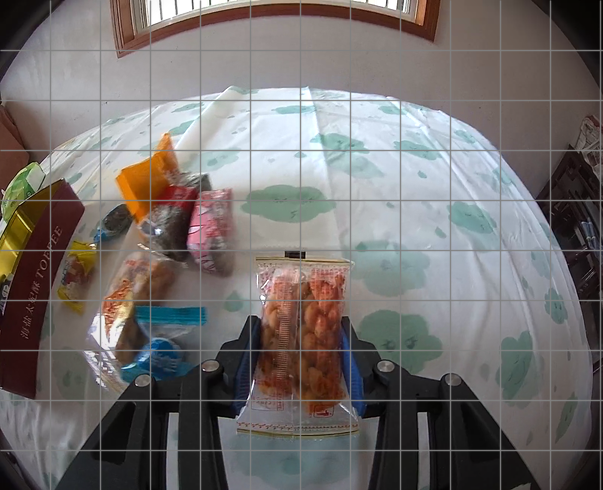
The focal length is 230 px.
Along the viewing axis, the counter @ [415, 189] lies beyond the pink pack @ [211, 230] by 0.076 meters.
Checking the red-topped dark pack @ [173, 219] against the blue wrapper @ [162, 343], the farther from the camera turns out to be the red-topped dark pack.
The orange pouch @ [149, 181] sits 0.129 meters from the camera.
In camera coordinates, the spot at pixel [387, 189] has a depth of 0.196 meters.
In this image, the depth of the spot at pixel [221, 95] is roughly 0.321 meters.
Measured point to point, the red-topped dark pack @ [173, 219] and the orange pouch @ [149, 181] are 0.039 meters apart.
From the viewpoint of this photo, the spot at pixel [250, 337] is 0.094 meters away.
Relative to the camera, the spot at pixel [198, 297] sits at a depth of 0.137 meters.
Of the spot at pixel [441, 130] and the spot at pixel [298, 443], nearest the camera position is the spot at pixel [298, 443].
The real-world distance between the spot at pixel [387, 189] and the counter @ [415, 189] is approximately 0.034 meters.
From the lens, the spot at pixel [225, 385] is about 0.068 meters away.
